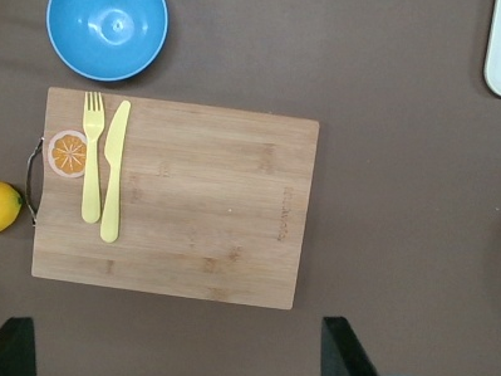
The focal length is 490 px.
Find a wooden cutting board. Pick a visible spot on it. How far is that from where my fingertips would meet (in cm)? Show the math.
Where the fingertips would meet: pixel (179, 328), depth ≈ 16.4 cm
Wooden cutting board: pixel (206, 200), depth ≈ 59.0 cm
Forward = object depth - fingertip depth = 59.0 - 16.4 = 42.6 cm
Right of the fingertips ≈ 0.6 cm
Down from the fingertips ≈ 0.6 cm
Distance = √(forward² + right² + down²) = √(42.6² + 0.6² + 0.6²) = 42.6 cm
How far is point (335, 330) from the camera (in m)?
0.137
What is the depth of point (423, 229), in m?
0.606
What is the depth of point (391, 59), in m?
0.588
